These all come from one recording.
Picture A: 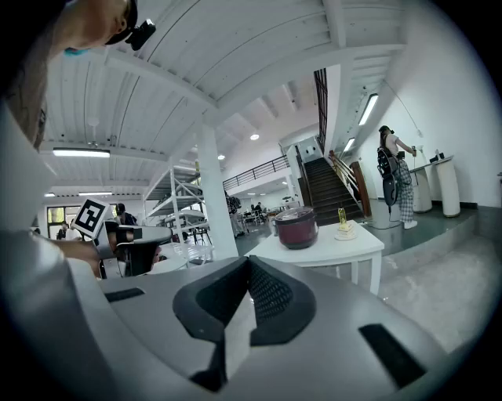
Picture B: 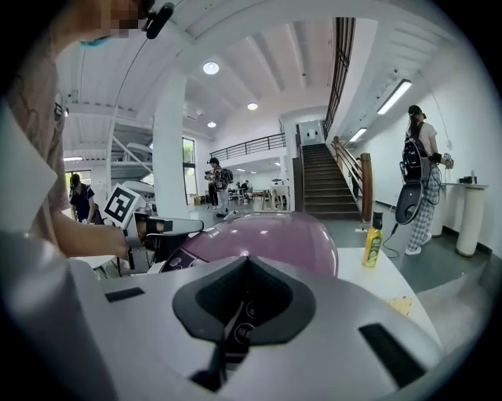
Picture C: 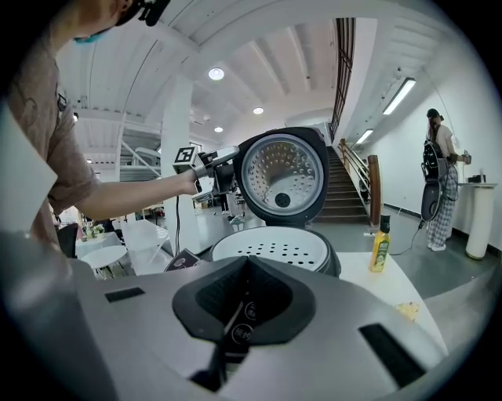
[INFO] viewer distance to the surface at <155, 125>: 1.78 metres
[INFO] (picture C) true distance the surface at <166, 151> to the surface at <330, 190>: 3.51 metres
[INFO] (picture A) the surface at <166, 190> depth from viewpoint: 2.13 metres
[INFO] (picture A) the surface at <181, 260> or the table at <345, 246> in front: the table at <345, 246>
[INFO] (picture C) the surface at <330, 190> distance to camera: 2.82 metres
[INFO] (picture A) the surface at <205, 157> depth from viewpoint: 1.70 metres
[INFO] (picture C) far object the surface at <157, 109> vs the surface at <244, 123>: the surface at <244, 123>
